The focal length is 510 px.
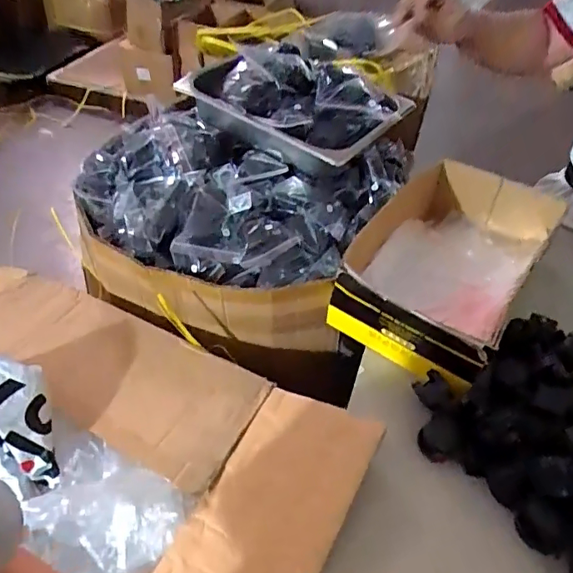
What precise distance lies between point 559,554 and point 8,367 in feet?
2.047

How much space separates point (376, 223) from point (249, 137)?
262 mm

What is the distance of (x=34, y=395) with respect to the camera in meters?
0.602

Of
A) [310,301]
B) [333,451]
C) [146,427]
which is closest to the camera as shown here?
[333,451]

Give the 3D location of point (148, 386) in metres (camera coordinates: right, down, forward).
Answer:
(-0.179, 0.130, 0.667)

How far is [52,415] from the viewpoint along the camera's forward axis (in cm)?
66.8

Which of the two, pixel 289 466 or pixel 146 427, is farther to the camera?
pixel 146 427

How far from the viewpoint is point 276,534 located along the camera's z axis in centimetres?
52.2

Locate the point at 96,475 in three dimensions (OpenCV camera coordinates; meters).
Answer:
(-0.227, 0.225, 0.613)

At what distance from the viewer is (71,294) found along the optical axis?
805mm

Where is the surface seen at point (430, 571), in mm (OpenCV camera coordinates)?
(129, 256, 462)

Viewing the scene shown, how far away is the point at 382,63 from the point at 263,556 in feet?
3.448

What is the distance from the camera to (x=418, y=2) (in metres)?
0.723

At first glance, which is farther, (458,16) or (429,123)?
(429,123)

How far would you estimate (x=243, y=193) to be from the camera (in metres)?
0.749

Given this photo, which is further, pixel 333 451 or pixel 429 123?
pixel 429 123

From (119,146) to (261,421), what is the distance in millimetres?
532

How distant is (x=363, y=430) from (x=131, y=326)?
37.6 cm

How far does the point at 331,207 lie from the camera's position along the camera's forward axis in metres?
0.727

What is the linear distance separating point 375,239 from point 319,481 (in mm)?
342

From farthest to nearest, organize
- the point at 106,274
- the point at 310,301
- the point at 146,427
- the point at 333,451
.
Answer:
1. the point at 106,274
2. the point at 310,301
3. the point at 146,427
4. the point at 333,451

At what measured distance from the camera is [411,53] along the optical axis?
4.013ft

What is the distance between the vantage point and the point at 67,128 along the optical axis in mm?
2608
